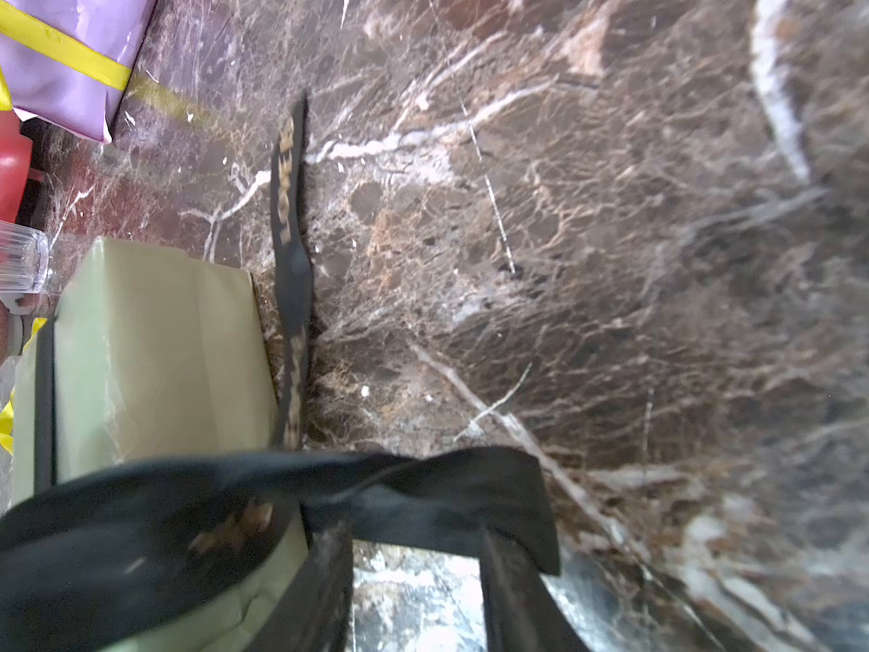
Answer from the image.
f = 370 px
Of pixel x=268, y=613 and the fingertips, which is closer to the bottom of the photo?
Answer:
pixel x=268, y=613
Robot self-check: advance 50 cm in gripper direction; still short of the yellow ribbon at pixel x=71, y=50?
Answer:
no
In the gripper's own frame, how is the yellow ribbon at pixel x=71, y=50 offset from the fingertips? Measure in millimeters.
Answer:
left by 247 mm; up by 134 mm; forward by 247 mm
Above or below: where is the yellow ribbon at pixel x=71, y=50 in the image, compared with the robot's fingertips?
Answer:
above
